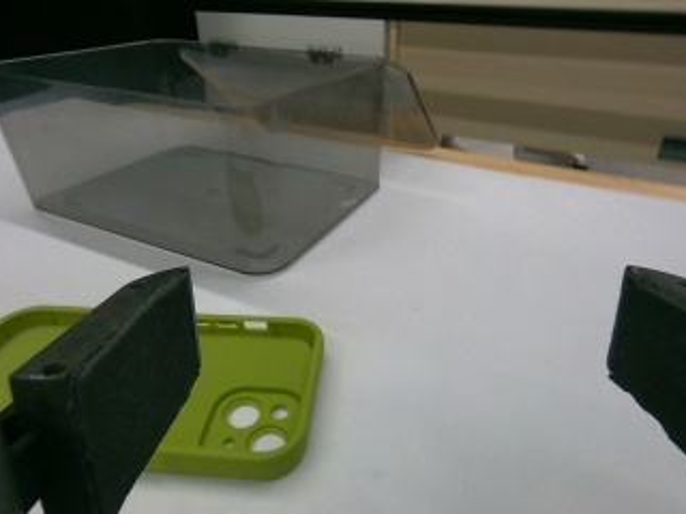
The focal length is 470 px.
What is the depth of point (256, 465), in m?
0.16
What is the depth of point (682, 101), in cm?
117.0
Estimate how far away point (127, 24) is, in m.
1.40
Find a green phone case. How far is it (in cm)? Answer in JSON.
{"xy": [236, 435], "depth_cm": 17.6}
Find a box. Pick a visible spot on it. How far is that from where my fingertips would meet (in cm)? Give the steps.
Where the fingertips would meet: pixel (400, 292), depth ≈ 11.2 cm
Box: pixel (196, 144), depth ≈ 23.7 cm
Ahead = object depth - fingertip depth = 23.7 - 11.2 = 12.5 cm
Right of the fingertips ≈ -9.4 cm
Down from the fingertips ≈ -6.6 cm
Total distance = sqrt(ahead^2 + right^2 + down^2) = sqrt(12.5^2 + (-9.4)^2 + (-6.6)^2) = 17.0 cm
